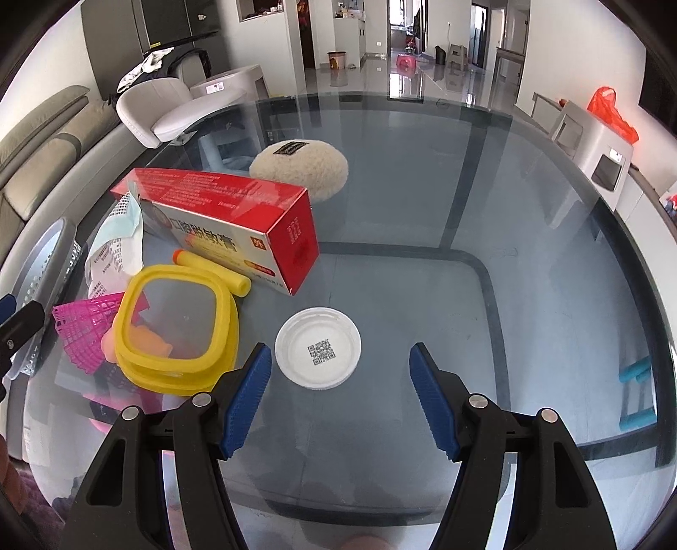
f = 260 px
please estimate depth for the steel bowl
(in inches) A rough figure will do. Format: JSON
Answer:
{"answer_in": null}
